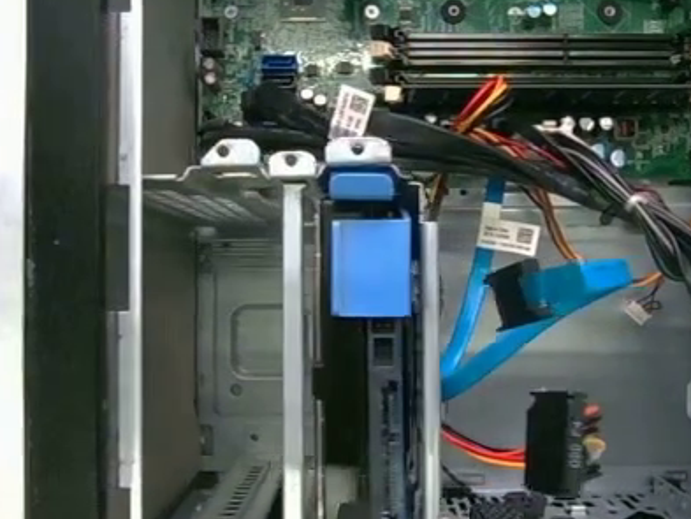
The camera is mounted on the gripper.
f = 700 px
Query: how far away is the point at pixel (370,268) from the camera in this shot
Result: 18.8cm
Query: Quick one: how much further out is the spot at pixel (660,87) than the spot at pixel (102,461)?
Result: 12.1cm
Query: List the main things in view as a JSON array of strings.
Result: ["green circuit board", "memory slots", "metal drive cage", "blue plastic bracket", "flat blue cable", "black connectors", "bundled wires", "white labels"]
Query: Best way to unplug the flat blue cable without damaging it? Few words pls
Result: Grip the connector, don't yank the cable
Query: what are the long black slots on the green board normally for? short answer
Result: Holding RAM modules
